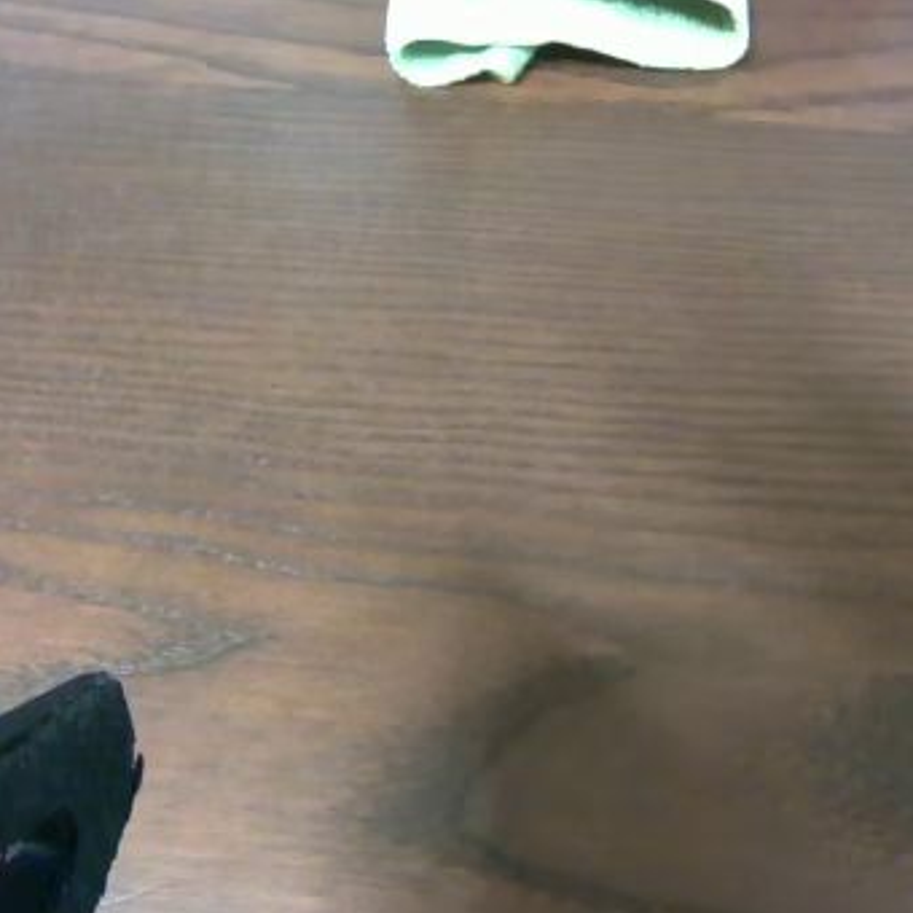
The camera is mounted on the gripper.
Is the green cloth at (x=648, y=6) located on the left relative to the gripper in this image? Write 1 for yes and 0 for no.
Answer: 0
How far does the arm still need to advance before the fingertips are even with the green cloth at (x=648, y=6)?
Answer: roughly 0.24 m
